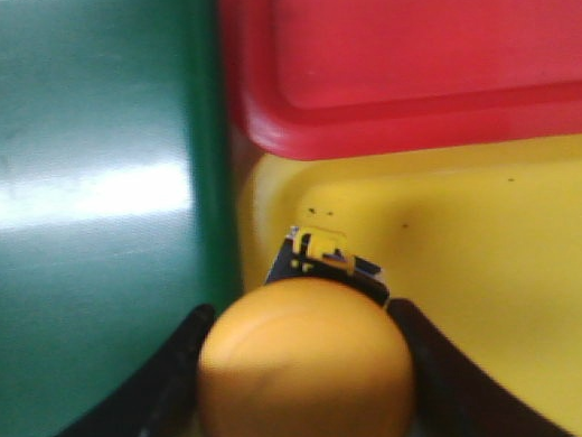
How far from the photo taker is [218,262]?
182 mm

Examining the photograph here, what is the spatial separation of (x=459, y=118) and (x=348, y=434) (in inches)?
6.04

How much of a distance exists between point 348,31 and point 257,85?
0.172 ft

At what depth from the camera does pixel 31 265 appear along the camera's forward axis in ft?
0.59

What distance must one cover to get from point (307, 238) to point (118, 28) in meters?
0.10

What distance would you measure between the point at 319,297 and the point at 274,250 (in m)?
0.13

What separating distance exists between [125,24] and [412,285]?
15.9cm

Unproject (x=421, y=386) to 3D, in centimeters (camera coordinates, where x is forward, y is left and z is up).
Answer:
(8.8, -2.1, -2.6)

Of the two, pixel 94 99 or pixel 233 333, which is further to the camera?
pixel 94 99

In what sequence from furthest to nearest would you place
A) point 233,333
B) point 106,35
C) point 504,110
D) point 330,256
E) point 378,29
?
point 378,29
point 504,110
point 106,35
point 330,256
point 233,333

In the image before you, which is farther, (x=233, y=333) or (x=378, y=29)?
(x=378, y=29)

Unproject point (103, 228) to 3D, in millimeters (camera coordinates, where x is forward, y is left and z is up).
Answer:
(179, 60, -3)

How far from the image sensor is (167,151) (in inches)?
6.99

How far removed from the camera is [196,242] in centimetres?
18.0

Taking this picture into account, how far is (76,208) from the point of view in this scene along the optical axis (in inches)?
7.02

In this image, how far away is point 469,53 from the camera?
23.6 cm

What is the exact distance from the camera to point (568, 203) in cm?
24.5

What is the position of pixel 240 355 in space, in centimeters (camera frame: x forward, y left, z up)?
(8.8, 0.8, -2.2)

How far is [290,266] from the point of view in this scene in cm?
11.1

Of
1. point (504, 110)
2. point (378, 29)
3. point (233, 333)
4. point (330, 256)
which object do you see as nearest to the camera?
point (233, 333)

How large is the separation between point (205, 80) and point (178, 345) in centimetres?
10.5

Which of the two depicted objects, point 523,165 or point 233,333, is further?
point 523,165

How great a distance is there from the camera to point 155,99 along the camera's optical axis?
17.6 centimetres
